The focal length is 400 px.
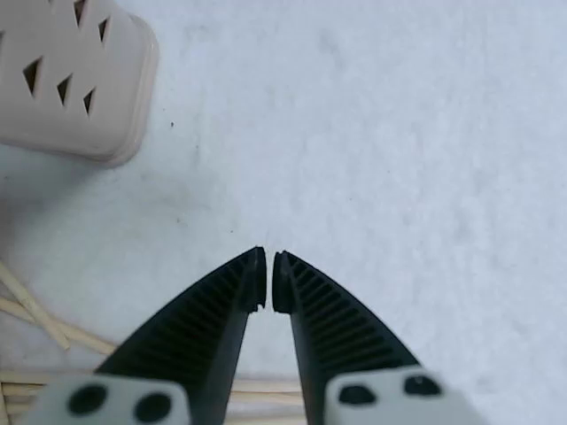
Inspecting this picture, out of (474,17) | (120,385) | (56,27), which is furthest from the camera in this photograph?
(474,17)

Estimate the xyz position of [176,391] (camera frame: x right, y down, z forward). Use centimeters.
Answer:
(-2.2, 3.3, 7.4)

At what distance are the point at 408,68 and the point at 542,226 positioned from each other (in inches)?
3.78

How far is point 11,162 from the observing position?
0.646ft

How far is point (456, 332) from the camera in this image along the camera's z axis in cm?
18.9

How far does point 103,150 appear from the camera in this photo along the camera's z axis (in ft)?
0.56

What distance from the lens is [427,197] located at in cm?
18.8

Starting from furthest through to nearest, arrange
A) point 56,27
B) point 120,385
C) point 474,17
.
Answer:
point 474,17, point 56,27, point 120,385

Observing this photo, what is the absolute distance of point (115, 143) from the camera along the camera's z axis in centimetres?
17.7

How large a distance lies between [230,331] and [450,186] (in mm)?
131

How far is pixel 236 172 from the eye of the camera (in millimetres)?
192

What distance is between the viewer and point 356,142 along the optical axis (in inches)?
7.42

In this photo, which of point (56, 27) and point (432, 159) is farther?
point (432, 159)

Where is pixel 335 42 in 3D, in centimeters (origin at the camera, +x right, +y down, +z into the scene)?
(2.0, -7.9, 18.7)

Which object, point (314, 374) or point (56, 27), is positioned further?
point (56, 27)

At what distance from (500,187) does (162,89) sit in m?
0.17

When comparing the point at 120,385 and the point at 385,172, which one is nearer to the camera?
the point at 120,385

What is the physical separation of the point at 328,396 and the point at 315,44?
15.9 cm

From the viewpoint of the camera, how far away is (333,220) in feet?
0.62

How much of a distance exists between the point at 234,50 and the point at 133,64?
0.05 meters

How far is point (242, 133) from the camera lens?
19.1 centimetres

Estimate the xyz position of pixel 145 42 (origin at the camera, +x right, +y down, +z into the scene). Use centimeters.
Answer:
(-6.8, -7.8, 18.4)

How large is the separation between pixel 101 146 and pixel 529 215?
0.631 ft
